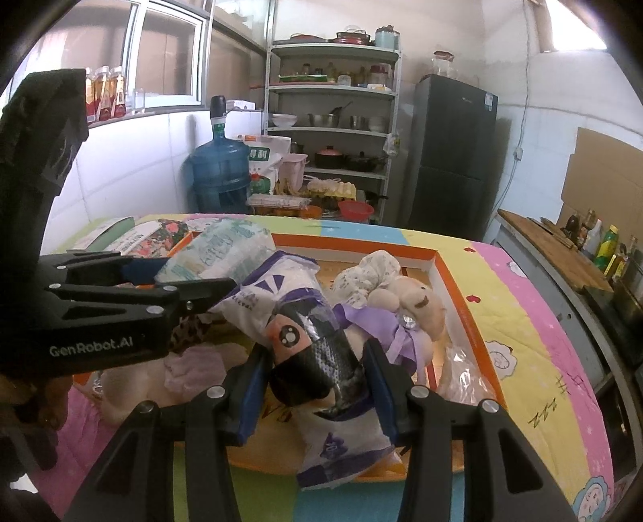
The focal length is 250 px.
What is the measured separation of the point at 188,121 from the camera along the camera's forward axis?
30.89 inches

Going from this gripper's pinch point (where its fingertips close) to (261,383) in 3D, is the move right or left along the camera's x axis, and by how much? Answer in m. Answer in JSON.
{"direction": "left", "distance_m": 0.024}

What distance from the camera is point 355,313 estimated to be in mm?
137

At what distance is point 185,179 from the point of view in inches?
34.60

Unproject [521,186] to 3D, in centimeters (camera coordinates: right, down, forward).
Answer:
(144.1, -67.1, 121.4)

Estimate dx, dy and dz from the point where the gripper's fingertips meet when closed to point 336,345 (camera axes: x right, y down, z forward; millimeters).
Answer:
(6, -9, -26)

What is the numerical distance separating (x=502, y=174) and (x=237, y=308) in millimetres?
2160

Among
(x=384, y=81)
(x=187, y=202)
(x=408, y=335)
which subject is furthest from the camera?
(x=384, y=81)

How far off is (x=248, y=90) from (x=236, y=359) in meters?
2.142

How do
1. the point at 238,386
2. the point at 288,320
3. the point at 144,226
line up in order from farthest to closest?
the point at 144,226, the point at 288,320, the point at 238,386

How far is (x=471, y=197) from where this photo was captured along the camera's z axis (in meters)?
1.579

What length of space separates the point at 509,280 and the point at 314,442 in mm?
349

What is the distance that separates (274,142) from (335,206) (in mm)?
501

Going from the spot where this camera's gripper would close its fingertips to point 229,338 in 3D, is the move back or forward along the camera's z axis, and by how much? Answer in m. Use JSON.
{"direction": "forward", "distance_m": 0.031}

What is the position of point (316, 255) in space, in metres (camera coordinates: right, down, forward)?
(-0.003, -0.028, 0.279)

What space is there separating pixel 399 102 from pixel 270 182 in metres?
1.419

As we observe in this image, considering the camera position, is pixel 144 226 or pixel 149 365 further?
pixel 144 226

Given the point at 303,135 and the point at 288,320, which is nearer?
the point at 288,320

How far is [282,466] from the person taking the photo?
112mm

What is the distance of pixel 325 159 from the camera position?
1.790 meters

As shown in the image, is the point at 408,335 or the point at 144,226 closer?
the point at 408,335

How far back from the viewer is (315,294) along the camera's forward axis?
0.117m

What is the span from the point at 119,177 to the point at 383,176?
5.761 ft

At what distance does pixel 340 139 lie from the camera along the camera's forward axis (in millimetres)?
1883

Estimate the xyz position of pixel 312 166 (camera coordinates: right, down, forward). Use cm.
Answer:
(-5.0, -92.7, 185.2)

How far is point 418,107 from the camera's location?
57.99 inches

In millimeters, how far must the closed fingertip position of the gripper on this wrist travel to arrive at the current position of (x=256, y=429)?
70
